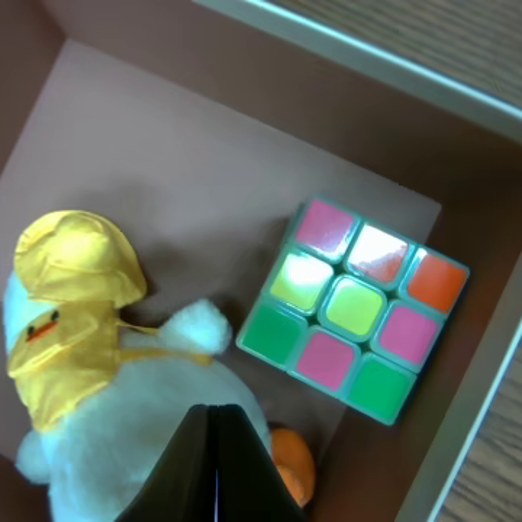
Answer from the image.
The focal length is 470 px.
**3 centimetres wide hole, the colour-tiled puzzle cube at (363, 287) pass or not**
No.

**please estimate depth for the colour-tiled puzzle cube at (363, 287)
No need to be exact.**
Roughly 15 centimetres.

